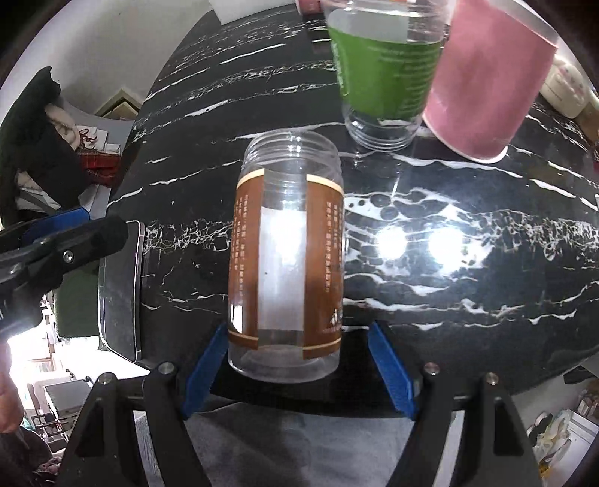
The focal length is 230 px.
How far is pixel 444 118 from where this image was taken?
0.122 meters

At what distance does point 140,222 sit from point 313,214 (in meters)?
0.196

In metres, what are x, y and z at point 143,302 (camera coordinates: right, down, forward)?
(-0.155, 0.044, 0.189)

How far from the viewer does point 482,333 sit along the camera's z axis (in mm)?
118

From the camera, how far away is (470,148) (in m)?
0.123

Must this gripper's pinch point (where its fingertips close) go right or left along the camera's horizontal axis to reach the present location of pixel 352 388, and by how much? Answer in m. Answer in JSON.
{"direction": "right", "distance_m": 0.036}

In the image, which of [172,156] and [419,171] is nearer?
[419,171]

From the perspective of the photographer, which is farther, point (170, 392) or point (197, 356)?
point (197, 356)

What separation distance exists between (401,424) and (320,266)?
141mm

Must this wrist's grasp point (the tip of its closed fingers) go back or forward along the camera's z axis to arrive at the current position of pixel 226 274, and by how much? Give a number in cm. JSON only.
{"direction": "forward", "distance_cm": 3.9}

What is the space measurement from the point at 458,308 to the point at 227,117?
260mm

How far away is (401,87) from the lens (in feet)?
0.275

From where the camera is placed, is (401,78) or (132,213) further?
(132,213)

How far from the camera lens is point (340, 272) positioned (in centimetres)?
10.7

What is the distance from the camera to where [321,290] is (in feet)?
0.320

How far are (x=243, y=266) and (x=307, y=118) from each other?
145 millimetres

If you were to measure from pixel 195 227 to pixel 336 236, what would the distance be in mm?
132

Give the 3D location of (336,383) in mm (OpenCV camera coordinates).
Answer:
(26, 86, 140)

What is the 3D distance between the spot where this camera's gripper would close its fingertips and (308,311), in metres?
0.038

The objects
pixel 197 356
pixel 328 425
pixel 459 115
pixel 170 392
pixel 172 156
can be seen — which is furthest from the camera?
pixel 172 156

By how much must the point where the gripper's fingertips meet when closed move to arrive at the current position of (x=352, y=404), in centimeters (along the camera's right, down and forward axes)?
(3.8, 6.7, 0.6)

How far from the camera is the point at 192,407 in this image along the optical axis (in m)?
0.065

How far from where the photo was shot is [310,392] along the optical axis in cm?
14.3

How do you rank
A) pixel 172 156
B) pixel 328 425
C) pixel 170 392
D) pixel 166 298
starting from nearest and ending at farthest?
pixel 170 392 < pixel 328 425 < pixel 166 298 < pixel 172 156

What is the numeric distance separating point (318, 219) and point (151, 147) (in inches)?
10.04

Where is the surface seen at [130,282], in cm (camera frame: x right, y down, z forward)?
(-17.2, 2.4, 19.0)

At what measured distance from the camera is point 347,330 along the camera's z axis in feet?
0.470
